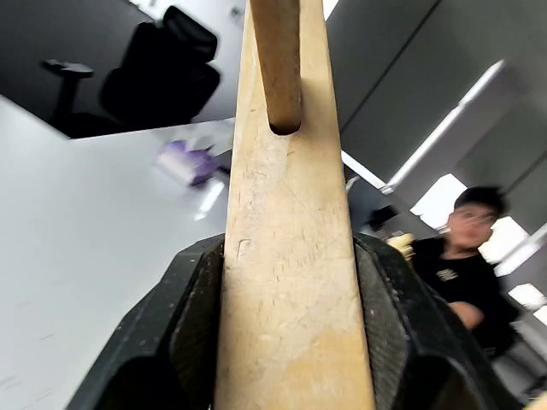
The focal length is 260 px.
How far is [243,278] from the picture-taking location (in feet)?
0.250

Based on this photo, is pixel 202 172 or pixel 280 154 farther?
pixel 202 172

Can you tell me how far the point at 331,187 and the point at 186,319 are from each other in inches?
2.21

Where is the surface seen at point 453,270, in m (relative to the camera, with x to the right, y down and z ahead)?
(0.685, 0.194, 1.041)

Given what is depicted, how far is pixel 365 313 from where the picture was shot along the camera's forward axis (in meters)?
0.072

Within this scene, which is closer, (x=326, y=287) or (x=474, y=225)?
(x=326, y=287)

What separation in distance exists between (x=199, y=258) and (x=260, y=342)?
28mm

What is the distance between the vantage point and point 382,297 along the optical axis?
6.2 cm

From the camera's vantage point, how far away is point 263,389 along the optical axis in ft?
0.215

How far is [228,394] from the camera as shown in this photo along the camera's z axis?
0.065m

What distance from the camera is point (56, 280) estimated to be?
0.264 m

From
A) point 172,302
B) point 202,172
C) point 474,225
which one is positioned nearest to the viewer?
point 172,302

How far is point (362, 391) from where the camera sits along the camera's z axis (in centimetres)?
6.4

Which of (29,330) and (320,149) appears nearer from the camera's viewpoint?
(320,149)

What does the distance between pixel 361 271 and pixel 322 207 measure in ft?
0.074

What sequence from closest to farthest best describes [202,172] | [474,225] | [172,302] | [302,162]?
1. [172,302]
2. [302,162]
3. [202,172]
4. [474,225]

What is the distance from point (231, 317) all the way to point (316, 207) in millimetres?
41

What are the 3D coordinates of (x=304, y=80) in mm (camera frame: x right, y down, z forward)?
(9, -53, 98)

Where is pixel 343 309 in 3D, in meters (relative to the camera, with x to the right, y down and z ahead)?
(0.017, 0.024, 0.071)

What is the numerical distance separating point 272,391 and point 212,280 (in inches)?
1.26

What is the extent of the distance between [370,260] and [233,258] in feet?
0.131

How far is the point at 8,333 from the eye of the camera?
204mm

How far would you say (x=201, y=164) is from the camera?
613 millimetres
